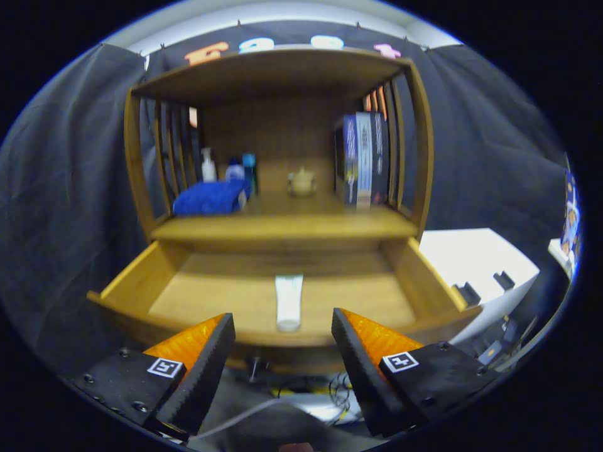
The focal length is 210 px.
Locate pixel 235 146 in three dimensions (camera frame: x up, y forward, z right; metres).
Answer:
(0.314, 0.629, -0.217)

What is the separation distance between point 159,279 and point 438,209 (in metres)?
1.360

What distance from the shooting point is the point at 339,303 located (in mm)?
343

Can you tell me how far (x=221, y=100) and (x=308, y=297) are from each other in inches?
26.60

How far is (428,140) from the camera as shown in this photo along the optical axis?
11.58 inches

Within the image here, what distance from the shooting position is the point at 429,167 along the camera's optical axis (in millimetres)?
315

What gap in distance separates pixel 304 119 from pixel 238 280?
584mm

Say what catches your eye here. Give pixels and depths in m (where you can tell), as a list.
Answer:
- wooden drawer (139, 285): 0.285 m
- white table (471, 257)
- countertop (282, 223): 0.418 m
- small jar (301, 182): 0.595 m
- blue folded cloth (210, 198): 0.458 m
- white tube (289, 301): 0.347 m

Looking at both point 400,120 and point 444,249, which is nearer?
point 400,120

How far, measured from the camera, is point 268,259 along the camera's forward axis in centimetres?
46.9

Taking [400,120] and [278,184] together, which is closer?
[400,120]

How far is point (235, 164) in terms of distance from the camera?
62.0 centimetres

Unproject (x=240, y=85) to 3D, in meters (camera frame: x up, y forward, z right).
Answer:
(0.427, 0.399, -0.146)

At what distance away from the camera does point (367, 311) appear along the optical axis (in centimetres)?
32.2

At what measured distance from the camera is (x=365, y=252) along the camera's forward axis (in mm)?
487

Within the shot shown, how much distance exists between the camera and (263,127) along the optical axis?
1.976 ft

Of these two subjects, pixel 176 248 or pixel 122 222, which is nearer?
pixel 176 248

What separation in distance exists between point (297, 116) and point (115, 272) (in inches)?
40.19
